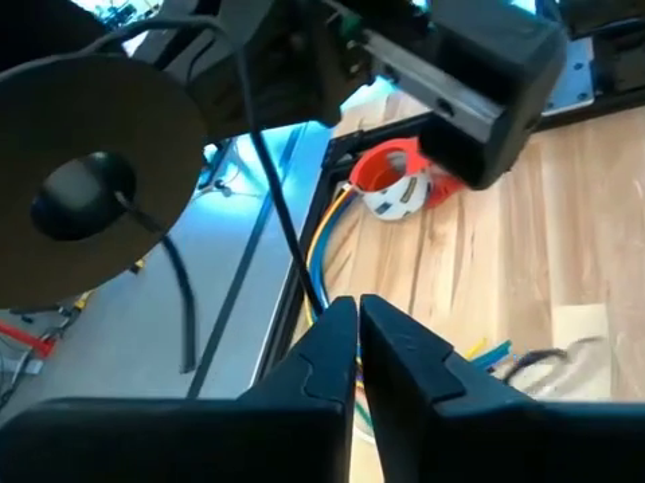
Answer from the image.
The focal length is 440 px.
Q: Ranking the point at (613, 256) and the point at (378, 283) by distance from the camera, which comes out farther?
A: the point at (378, 283)
Q: how far away is the point at (59, 333) from the camera in this shot
A: around 270.2 centimeters
Q: I'd like the distance from the camera to the point at (539, 430).
A: around 3.4 centimeters
Q: What distance separates the point at (155, 103) from the camera?
A: around 11.9 centimeters
Q: Would you say the point at (453, 293) sits under 20 centimeters away from the camera?
A: no
Q: At what distance from the camera does the point at (617, 102) appear?
A: around 45.1 centimeters
Q: Estimate how far the point at (155, 103) lies from the point at (539, 430) in the physical scene.
A: around 11.8 centimeters
Q: Straight-line distance, the point at (378, 283) to the point at (59, 333)?
A: around 286.2 centimeters
